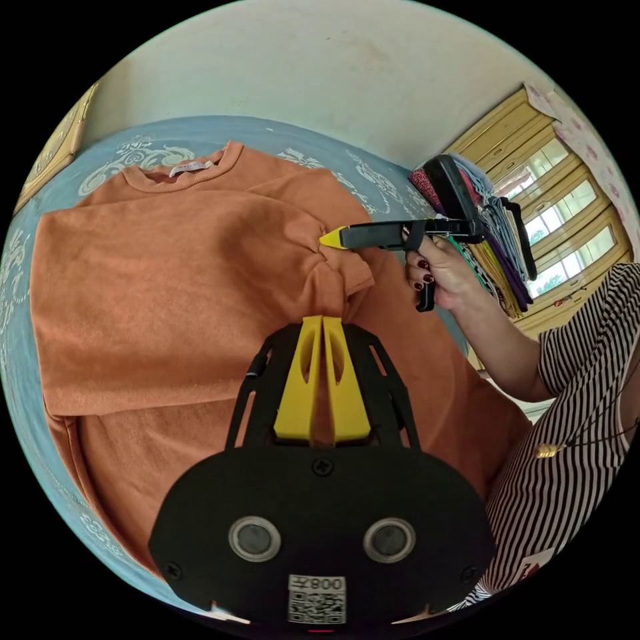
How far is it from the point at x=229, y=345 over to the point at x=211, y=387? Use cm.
About 4.0 cm

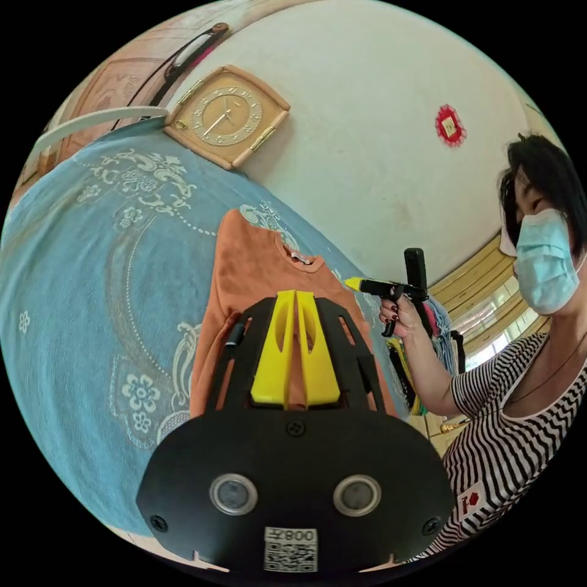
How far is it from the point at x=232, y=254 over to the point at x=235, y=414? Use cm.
About 30.8 cm

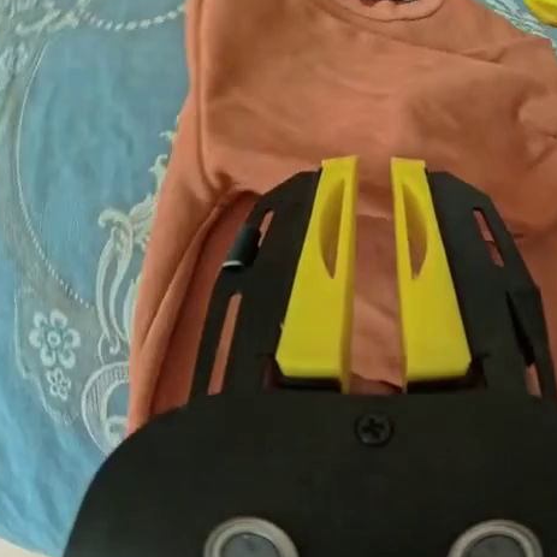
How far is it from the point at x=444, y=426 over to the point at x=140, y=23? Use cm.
About 41.7 cm

